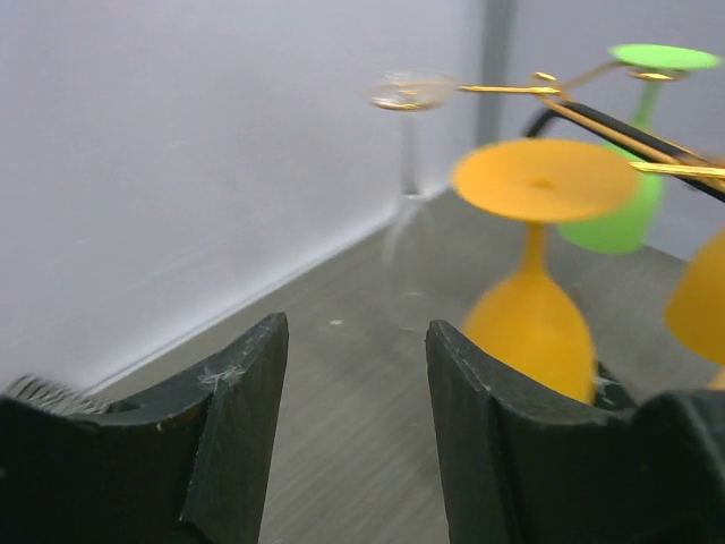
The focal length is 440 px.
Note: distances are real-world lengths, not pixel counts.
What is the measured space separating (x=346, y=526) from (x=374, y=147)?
0.48 m

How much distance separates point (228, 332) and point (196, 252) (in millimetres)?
104

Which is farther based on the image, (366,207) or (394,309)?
(366,207)

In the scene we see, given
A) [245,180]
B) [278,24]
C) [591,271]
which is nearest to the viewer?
[278,24]

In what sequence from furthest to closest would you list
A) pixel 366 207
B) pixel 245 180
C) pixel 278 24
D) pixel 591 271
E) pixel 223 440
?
pixel 366 207 > pixel 591 271 > pixel 245 180 > pixel 278 24 > pixel 223 440

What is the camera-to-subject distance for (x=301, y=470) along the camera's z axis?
39.9 centimetres

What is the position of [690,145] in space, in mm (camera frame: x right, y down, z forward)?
(421, -165, 563)

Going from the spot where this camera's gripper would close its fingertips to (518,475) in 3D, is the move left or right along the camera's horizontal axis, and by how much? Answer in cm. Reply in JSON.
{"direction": "right", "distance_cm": 2.5}

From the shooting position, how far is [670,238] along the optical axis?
0.62m

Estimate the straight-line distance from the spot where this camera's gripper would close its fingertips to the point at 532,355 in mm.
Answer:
115

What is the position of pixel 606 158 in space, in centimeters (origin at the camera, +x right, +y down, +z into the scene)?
(10.7, -5.1, 19.4)

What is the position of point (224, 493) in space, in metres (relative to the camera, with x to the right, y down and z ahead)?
(-0.025, 0.040, 0.081)

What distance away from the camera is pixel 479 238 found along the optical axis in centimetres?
64.3

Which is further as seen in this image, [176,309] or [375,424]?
[176,309]

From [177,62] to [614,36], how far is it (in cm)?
53.8

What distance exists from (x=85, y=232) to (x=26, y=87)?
0.14m

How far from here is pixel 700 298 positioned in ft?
1.02

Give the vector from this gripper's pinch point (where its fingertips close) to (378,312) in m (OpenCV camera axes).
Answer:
(0.022, 0.029, 0.396)

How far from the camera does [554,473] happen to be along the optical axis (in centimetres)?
5.4

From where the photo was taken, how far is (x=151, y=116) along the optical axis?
1.402ft

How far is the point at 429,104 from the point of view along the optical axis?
293 millimetres

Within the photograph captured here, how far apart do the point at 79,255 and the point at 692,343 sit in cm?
54.2

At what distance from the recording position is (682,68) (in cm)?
32.6

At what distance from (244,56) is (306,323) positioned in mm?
303

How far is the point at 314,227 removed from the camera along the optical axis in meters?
0.63

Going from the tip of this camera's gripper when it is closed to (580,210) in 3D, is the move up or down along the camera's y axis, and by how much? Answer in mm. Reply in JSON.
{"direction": "up", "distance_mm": 41}

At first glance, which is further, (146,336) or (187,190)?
(146,336)
